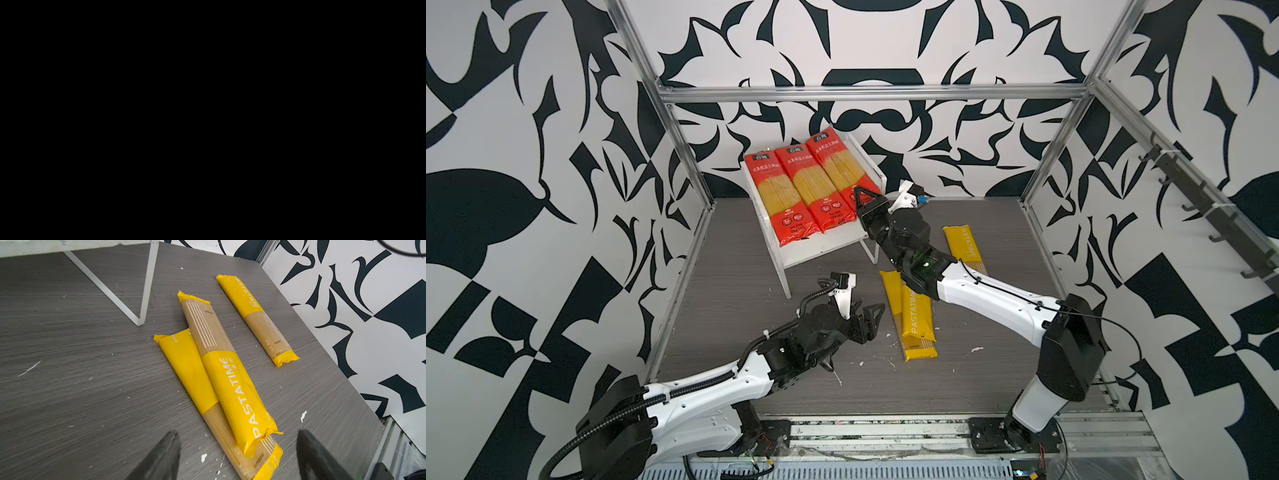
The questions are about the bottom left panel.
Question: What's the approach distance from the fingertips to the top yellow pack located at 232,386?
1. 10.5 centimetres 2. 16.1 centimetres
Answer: 2

